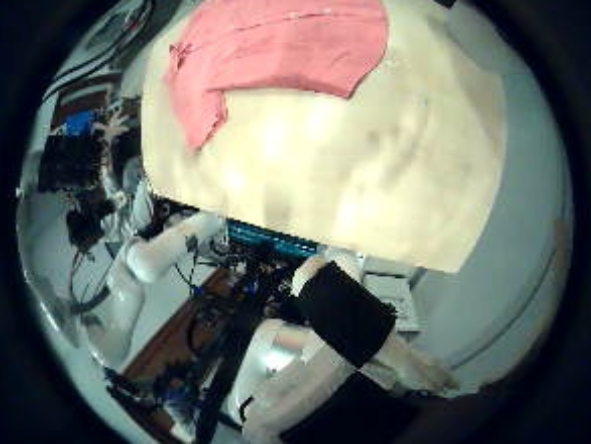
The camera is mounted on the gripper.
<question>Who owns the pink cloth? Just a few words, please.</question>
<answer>Can't tell from the photo.</answer>
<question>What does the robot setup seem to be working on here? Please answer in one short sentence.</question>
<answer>It seems to be handling or folding a piece of cloth laid on a flat surface.</answer>
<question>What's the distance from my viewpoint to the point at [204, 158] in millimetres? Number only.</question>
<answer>363</answer>
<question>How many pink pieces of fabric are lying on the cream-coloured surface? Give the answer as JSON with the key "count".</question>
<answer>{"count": 1}</answer>
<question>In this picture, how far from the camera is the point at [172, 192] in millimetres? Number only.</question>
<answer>478</answer>
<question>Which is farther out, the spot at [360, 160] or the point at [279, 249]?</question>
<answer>point at [279, 249]</answer>
